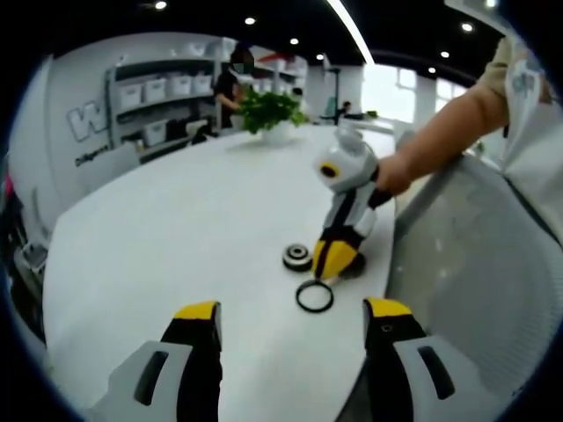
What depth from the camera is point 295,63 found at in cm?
306.3

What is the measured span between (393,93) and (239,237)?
493.6 cm

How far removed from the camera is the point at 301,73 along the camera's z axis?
3291mm

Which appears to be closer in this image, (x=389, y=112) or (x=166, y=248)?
(x=166, y=248)

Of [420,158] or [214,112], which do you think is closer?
[420,158]

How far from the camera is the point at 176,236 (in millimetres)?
309

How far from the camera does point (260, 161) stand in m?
0.668

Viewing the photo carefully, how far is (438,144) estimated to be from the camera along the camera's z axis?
0.212 m

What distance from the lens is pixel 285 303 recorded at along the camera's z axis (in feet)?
0.675

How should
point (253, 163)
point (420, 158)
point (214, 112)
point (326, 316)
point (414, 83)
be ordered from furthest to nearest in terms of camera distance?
point (414, 83), point (214, 112), point (253, 163), point (420, 158), point (326, 316)

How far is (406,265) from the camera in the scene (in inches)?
10.73

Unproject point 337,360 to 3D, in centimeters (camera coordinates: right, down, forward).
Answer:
(5.1, 14.8, 14.3)

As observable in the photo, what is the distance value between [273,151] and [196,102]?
2389mm

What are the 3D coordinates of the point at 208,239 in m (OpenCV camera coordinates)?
(-0.136, 0.042, 0.303)

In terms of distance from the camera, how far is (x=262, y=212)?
0.375 metres

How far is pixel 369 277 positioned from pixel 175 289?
272 mm

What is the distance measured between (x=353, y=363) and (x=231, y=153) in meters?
0.851

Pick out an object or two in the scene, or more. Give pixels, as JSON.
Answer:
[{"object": "ring", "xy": [314, 297]}]
